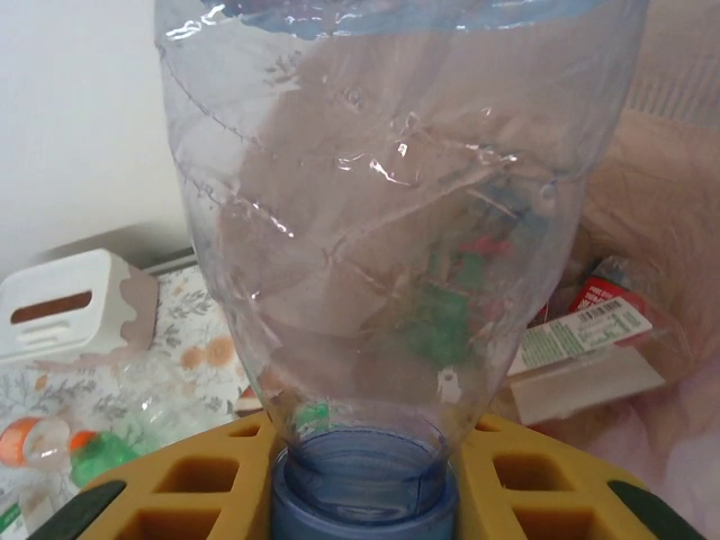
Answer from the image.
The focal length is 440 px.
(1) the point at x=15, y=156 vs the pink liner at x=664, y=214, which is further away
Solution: point at x=15, y=156
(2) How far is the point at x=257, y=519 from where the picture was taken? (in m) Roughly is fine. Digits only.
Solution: 0.06
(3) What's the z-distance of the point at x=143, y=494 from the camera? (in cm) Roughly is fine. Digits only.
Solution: 6
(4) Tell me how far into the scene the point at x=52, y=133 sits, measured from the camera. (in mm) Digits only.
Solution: 438
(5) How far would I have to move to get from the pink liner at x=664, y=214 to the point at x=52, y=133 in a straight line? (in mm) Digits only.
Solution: 540
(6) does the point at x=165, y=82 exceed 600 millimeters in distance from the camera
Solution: Nope.
